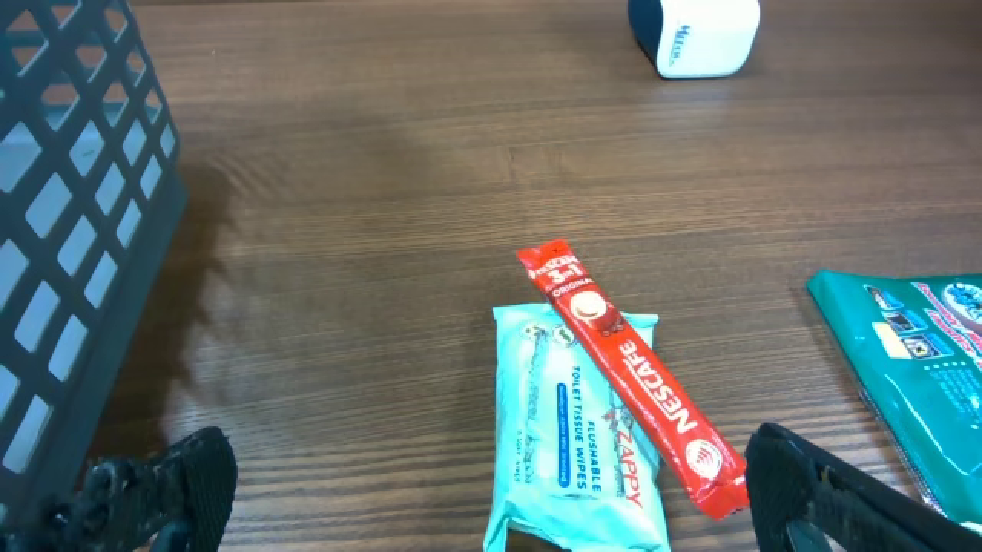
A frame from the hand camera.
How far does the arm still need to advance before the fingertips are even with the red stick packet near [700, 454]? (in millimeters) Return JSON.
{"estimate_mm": 78}

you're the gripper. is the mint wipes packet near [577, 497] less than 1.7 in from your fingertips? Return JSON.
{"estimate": false}

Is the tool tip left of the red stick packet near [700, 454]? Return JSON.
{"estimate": true}

